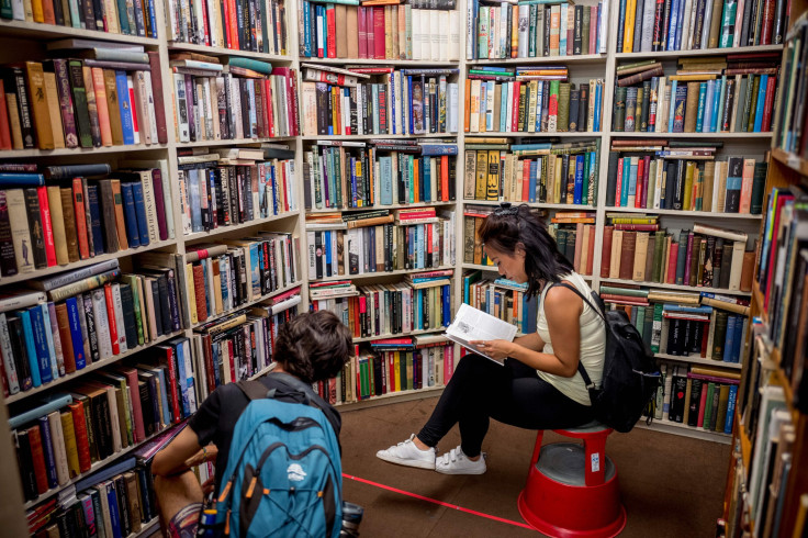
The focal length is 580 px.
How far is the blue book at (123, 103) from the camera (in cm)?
202.0
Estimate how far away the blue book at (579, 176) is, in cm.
304.1
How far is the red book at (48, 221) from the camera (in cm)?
180.0
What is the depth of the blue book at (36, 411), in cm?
185.4
